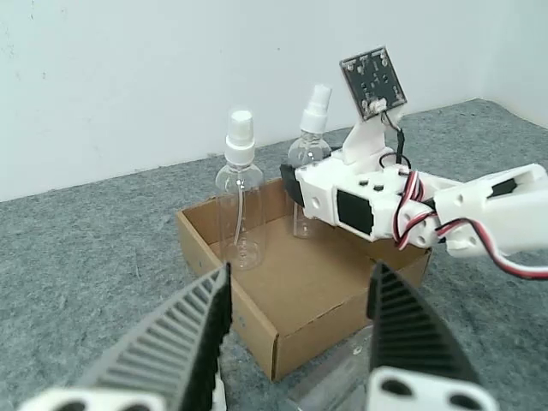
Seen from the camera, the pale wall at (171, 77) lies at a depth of 43 centimetres.
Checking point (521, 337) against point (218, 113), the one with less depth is point (521, 337).
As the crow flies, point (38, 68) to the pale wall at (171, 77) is 13 centimetres.
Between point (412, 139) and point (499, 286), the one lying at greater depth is point (412, 139).
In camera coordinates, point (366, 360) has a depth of 28 centimetres.
